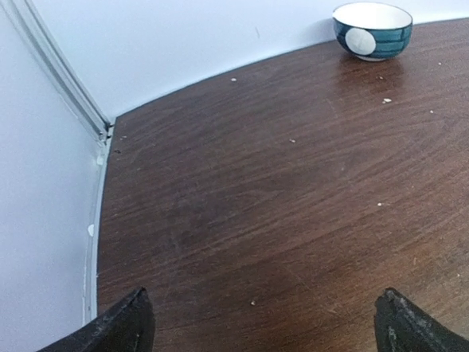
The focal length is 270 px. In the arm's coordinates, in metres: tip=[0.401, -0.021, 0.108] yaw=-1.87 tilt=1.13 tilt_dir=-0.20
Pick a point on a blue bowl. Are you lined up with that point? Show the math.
Blue bowl: pixel (374, 31)
Spot straight below the gripper: (292, 330)
Error right in the picture ≈ 0.132 m
Error up in the picture ≈ 0.292 m
Picture right, in the arm's axes = (cos(yaw), sin(yaw)) = (cos(-1.87), sin(-1.87)) = (-0.295, -0.956)
Picture up, in the arm's axes = (-sin(yaw), cos(yaw)) = (0.956, -0.295)
Move = error right · picture right + error up · picture up = 0.132 · (-0.295, -0.956) + 0.292 · (0.956, -0.295) = (0.240, -0.212) m
Goal = tip + move = (0.401, -0.021) + (0.240, -0.212) = (0.641, -0.233) m
Distance to move = √(0.240² + (-0.212)²) = 0.320 m
Lined up (within 0.02 m)? 0.320 ≥ 0.02, so no
